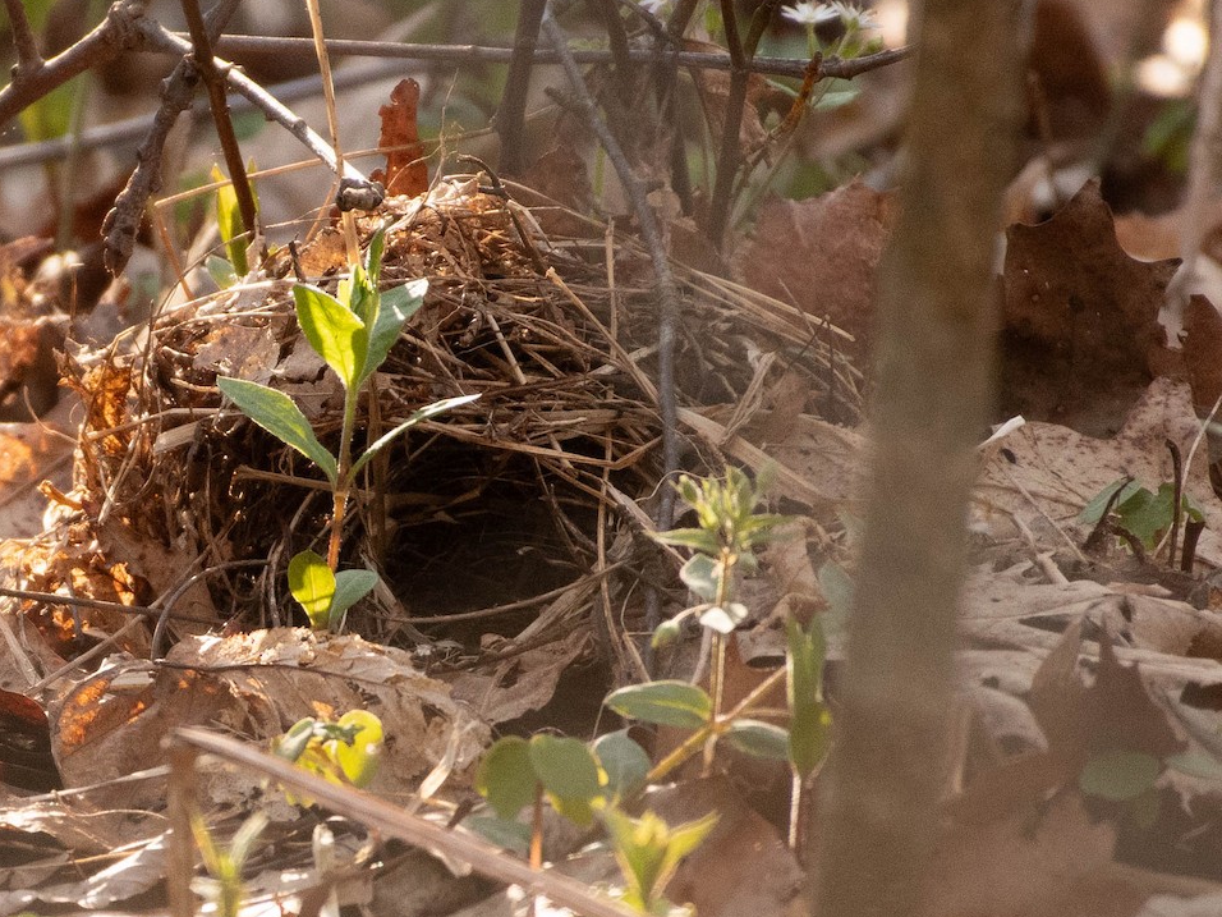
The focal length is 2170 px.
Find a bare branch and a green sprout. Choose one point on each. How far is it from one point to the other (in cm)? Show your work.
Bare branch: at (547, 53), depth ≈ 64.0 cm
Green sprout: at (353, 363), depth ≈ 49.5 cm
Difference in the image plane ≈ 11.2 cm
Depth difference = 64.0 - 49.5 = 14.5 cm
Distance = √(difference in the image plane² + depth difference²) = √(11.2² + 14.5²) = 18.3 cm
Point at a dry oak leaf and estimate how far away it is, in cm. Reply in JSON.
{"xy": [1079, 319], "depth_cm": 61.3}
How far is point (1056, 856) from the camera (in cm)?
43.1
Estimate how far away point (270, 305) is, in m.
0.569
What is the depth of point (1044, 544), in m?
0.527
